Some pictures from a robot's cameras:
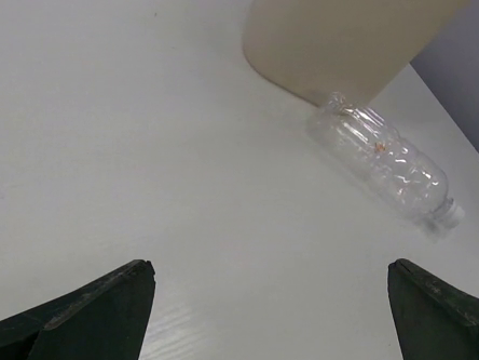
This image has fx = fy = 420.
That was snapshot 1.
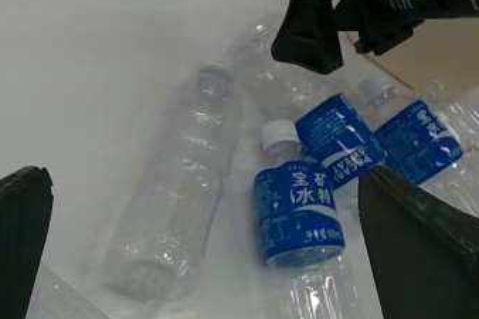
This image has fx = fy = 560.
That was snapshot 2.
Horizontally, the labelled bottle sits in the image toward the left.
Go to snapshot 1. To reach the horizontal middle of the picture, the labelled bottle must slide left.
